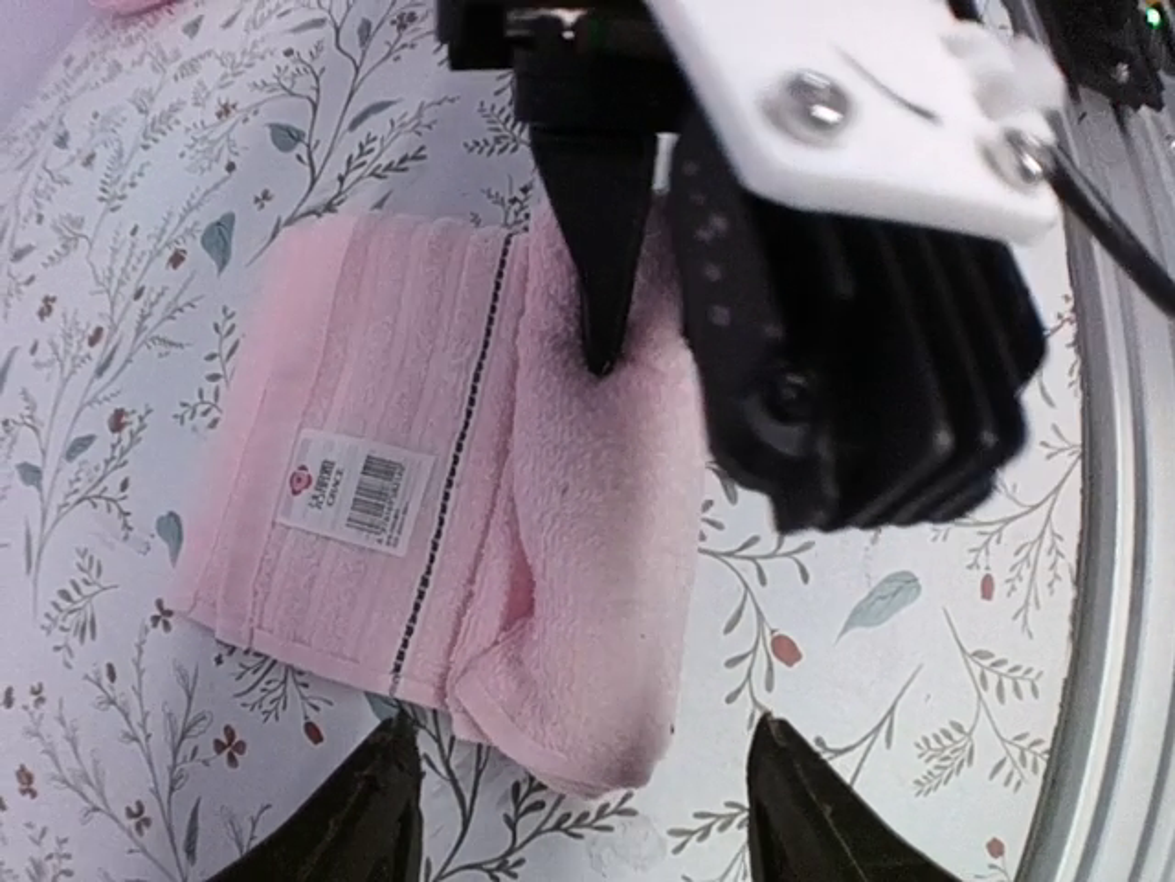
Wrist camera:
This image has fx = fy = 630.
Which is smaller in real life, the pink towel @ (483,561) or the white label @ (353,491)?
[A] the white label
[B] the pink towel
-> A
What displacement of the pink towel @ (483,561), in camera-frame left/right, up/down and forward/back, would make it coincide with the white label @ (353,491)?
[A] right 2 inches, up 1 inch, forward 1 inch
[B] left 2 inches, up 1 inch, forward 1 inch
-> B
